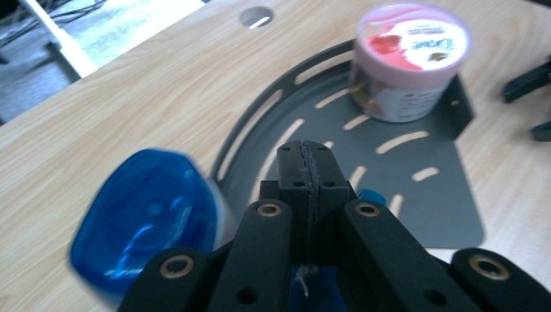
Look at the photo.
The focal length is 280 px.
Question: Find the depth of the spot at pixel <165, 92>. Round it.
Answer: Roughly 33 cm from the viewpoint.

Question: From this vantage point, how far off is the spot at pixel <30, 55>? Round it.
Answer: About 139 cm.

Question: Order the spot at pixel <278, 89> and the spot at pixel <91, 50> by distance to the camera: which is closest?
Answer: The spot at pixel <278, 89>, by the look of it.

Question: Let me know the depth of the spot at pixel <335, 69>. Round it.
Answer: I'd estimate 32 cm.

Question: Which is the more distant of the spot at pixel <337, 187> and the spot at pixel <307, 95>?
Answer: That would be the spot at pixel <307, 95>.

